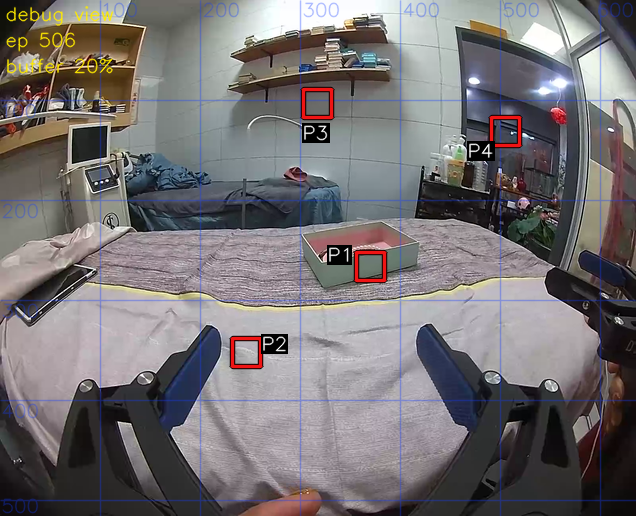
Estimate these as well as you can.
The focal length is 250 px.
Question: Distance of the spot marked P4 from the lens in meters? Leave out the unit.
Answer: 3.18

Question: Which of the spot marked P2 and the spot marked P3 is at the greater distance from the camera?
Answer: spot marked P3

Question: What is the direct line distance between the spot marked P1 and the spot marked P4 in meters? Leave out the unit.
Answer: 5.07

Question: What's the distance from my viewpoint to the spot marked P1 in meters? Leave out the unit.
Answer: 0.42

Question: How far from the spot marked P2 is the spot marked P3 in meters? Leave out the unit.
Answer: 1.71

